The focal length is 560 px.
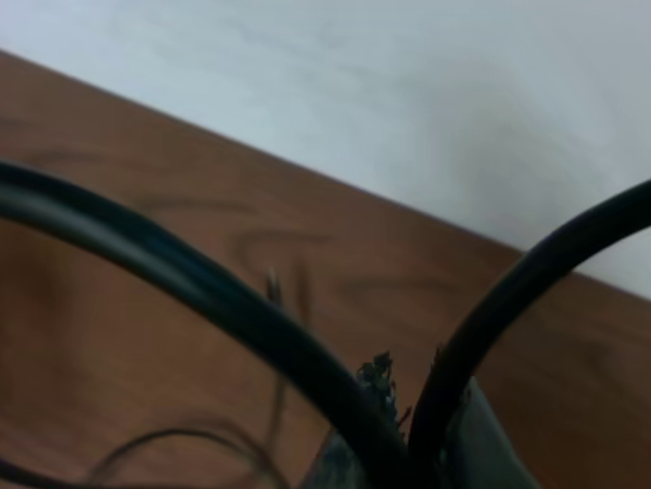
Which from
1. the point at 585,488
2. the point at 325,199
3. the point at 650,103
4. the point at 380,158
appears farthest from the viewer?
the point at 325,199

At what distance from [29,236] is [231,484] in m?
0.266

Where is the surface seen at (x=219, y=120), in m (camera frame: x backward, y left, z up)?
(-0.545, 0.100, 0.120)

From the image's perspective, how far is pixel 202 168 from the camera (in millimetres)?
546

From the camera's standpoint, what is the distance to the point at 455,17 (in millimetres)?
359

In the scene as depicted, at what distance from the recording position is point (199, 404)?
436 millimetres

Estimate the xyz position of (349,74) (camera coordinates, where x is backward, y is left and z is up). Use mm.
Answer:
(-435, -20, 135)

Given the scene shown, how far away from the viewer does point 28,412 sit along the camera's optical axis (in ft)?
1.398

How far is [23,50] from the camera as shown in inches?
22.78

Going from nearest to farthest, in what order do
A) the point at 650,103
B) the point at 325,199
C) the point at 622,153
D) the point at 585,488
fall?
the point at 650,103, the point at 622,153, the point at 585,488, the point at 325,199

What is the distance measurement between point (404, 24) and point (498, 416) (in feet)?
1.033

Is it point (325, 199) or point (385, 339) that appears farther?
point (325, 199)

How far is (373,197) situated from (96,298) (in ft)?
0.843

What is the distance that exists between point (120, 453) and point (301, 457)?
38.9 centimetres

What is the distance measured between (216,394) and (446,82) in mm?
293

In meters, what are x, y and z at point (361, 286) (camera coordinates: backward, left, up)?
(-0.496, -0.034, -0.037)

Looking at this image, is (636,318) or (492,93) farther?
(636,318)

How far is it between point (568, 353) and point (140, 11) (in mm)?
470

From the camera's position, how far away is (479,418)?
7.9 cm

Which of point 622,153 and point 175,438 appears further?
point 175,438

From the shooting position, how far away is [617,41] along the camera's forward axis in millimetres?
325

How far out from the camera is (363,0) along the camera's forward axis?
14.91 inches

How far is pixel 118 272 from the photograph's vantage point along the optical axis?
0.485 meters
